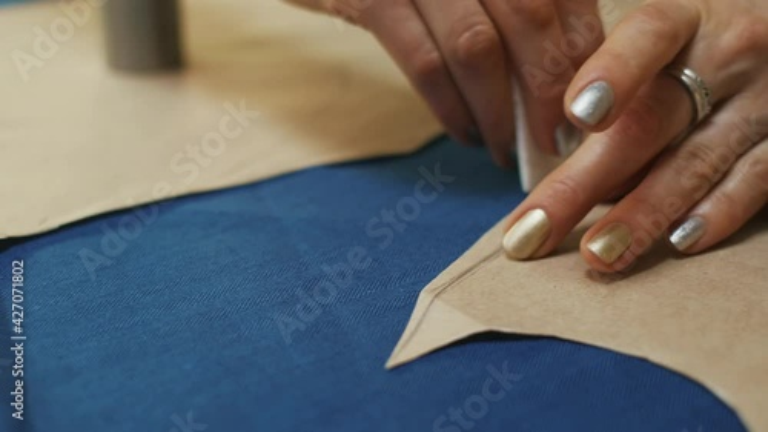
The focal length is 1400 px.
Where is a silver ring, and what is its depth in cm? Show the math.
Position in the image: (693, 91)
Opposite edges: (679, 66), (707, 114)
Apparent span = sqrt((707 - 679)**2 + (114 - 66)**2) = 56 px
Actual span ~ 1.8 cm
Distance from the camera = focal length * actual span / apparent span = 1400 * 1.8 / 56 = 45.0 cm
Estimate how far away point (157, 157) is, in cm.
53.9
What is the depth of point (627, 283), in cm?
43.5
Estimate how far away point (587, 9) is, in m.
0.50
